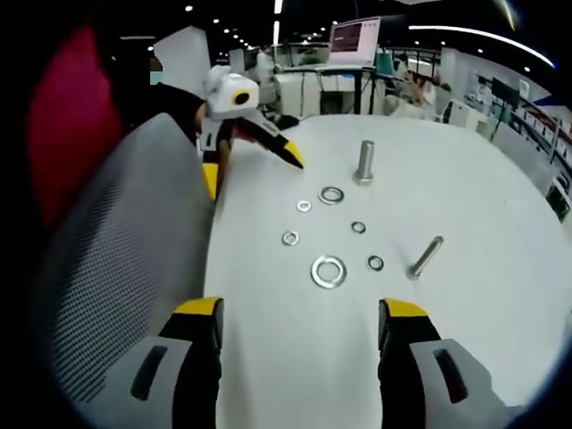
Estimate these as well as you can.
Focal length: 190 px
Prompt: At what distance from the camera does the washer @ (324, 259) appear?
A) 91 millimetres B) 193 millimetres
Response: B

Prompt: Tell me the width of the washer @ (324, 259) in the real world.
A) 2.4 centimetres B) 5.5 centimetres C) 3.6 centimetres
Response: C

